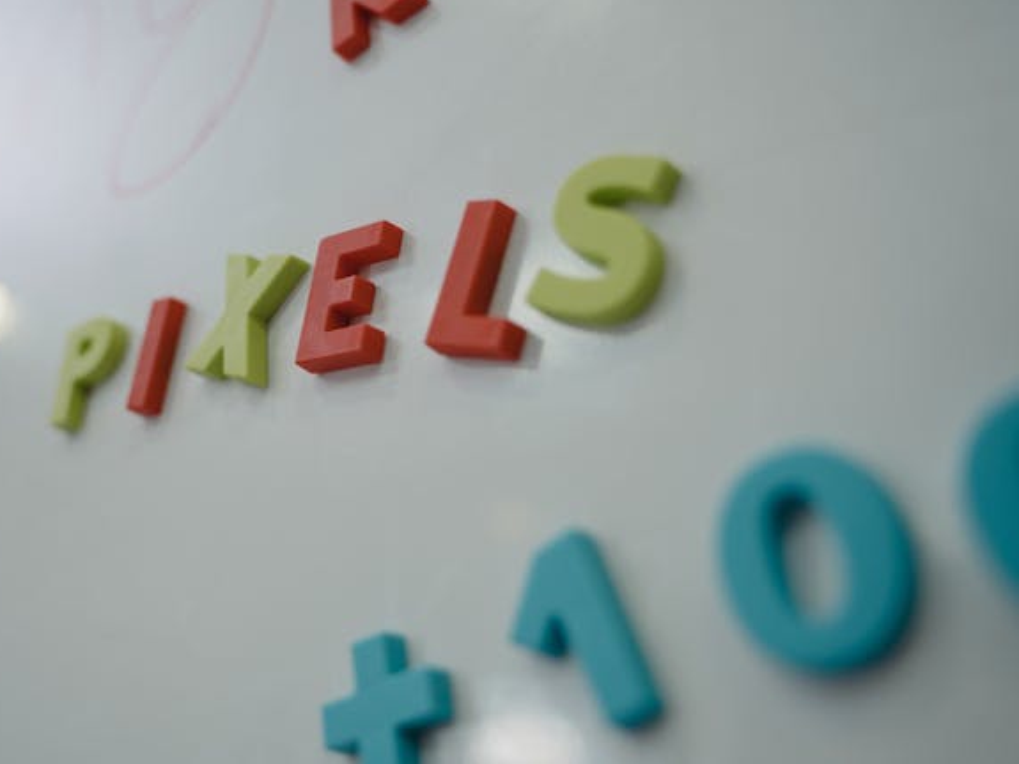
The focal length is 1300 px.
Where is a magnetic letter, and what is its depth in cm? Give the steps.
Position in the image: (860, 550)
Edges: (771, 458), (865, 663)
Apparent size = sqrt((865 - 771)^2 + (663 - 458)^2) = 226 px
True size: about 3.7 cm
Distance from the camera = focal length * true size / apparent size = 1300 * 3.7 / 226 = 21.3 cm
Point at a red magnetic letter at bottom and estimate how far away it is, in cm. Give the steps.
Position in the image: (475, 289)
Edges: (470, 357), (484, 201)
Apparent size = sqrt((484 - 470)^2 + (357 - 201)^2) = 157 px
True size: about 3.2 cm
Distance from the camera = focal length * true size / apparent size = 1300 * 3.2 / 157 = 26.5 cm
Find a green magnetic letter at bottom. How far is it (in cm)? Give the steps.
Position in the image: (606, 241)
Edges: (580, 323), (633, 158)
Apparent size = sqrt((633 - 580)^2 + (323 - 158)^2) = 173 px
True size: about 3.3 cm
Distance from the camera = focal length * true size / apparent size = 1300 * 3.3 / 173 = 24.8 cm
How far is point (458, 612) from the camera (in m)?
0.256
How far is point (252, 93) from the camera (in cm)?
35.9
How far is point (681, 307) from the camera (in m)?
0.241
